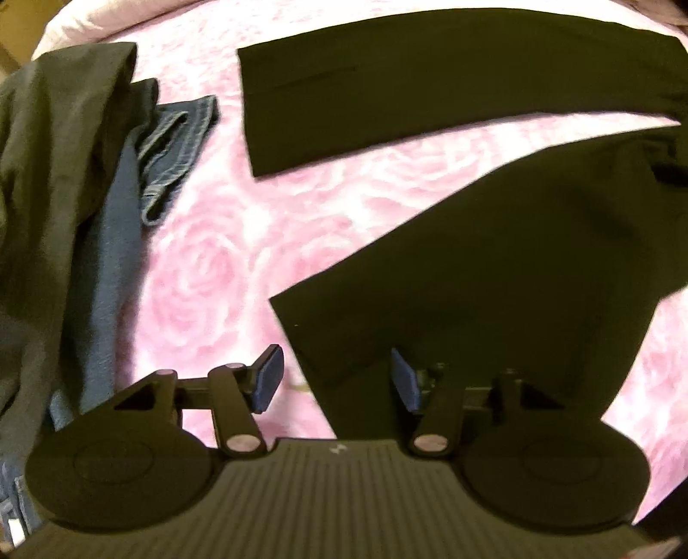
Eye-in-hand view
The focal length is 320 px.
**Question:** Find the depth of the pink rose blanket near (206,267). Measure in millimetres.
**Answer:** 224 mm

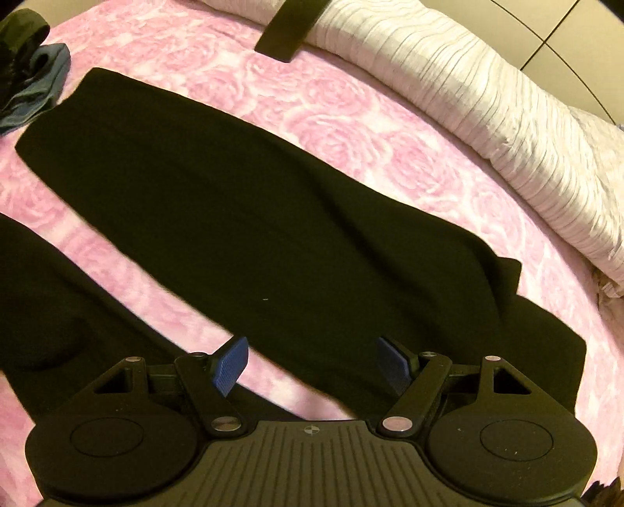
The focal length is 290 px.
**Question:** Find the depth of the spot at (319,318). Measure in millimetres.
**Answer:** 267 mm

